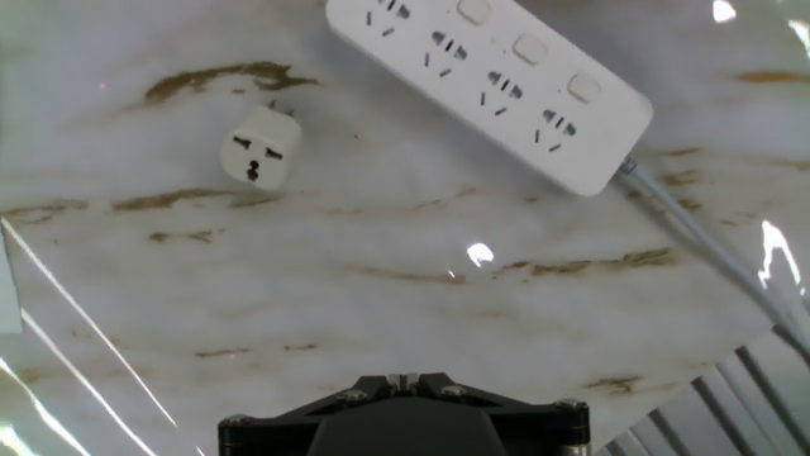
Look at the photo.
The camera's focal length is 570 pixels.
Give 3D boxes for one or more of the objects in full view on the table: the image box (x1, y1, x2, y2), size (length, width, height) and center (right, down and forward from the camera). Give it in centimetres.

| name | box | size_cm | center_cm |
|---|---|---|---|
| white plug adapter | [220, 105, 302, 191] | [4.6, 4.1, 4.3] | [-8.7, -5.0, 35.9] |

